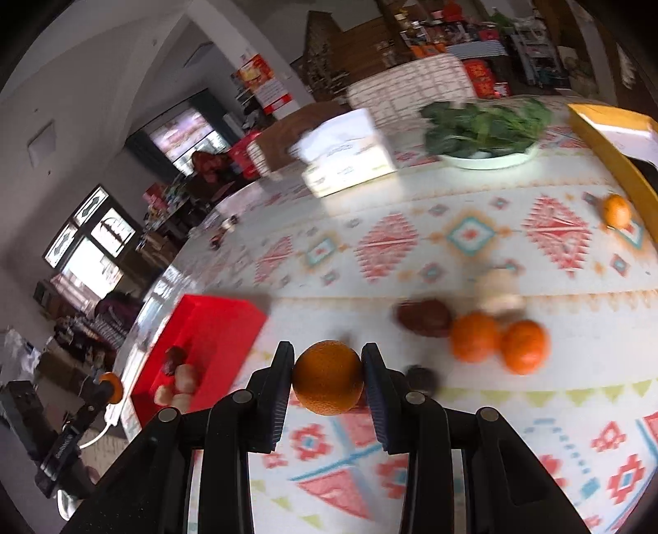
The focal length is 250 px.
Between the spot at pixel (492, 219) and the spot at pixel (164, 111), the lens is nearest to the spot at pixel (492, 219).
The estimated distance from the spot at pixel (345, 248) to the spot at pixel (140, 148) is 6077 mm.
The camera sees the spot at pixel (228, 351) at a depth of 250 mm.
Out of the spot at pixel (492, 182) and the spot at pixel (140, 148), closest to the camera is the spot at pixel (492, 182).
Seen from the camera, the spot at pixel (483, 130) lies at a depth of 217 mm.
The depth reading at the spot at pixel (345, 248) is 296 mm.
